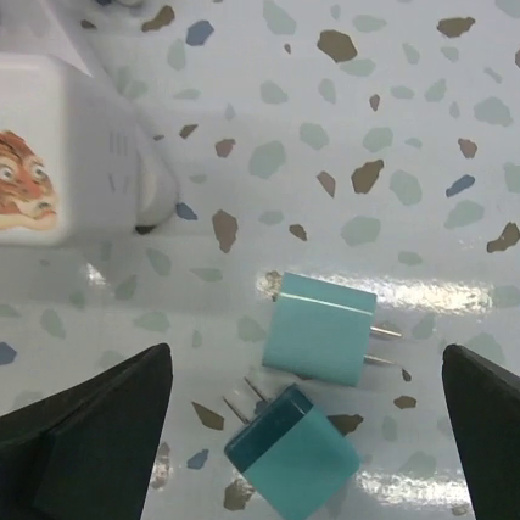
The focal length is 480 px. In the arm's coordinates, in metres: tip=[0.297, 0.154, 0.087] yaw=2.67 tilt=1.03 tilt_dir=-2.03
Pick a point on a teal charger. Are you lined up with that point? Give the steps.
Teal charger: at (289, 451)
Going straight down, the gripper lands at: (309, 361)
Offset right in the image ≈ -0.007 m
Offset up in the image ≈ -0.036 m
Image right, in the arm's axes = (cos(yaw), sin(yaw)) = (cos(2.67), sin(2.67)) = (-0.891, 0.454)
Image up, in the arm's axes = (-sin(yaw), cos(yaw)) = (-0.454, -0.891)
Move = offset right * image right + offset up * image up = -0.007 * (-0.891, 0.454) + (-0.036) * (-0.454, -0.891) = (0.023, 0.029) m
Goal = tip + move = (0.297, 0.154) + (0.023, 0.029) = (0.320, 0.183) m
Distance to move = sqrt(0.023^2 + 0.029^2) = 0.037 m
Lined up (within 0.02 m)? 0.037 >= 0.02, so no
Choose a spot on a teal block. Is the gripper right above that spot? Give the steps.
Teal block: at (320, 323)
Going straight down, the gripper lands at: (309, 361)
Offset right in the image ≈ 0.005 m
Offset up in the image ≈ 0.016 m
Image right, in the arm's axes = (cos(yaw), sin(yaw)) = (cos(2.67), sin(2.67)) = (-0.891, 0.454)
Image up, in the arm's axes = (-sin(yaw), cos(yaw)) = (-0.454, -0.891)
Move = offset right * image right + offset up * image up = 0.005 * (-0.891, 0.454) + 0.016 * (-0.454, -0.891) = (-0.012, -0.012) m
Goal = tip + move = (0.297, 0.154) + (-0.012, -0.012) = (0.285, 0.142) m
Distance to move = sqrt((-0.012)^2 + (-0.012)^2) = 0.017 m
Lined up (within 0.02 m)? 0.017 < 0.02, so yes
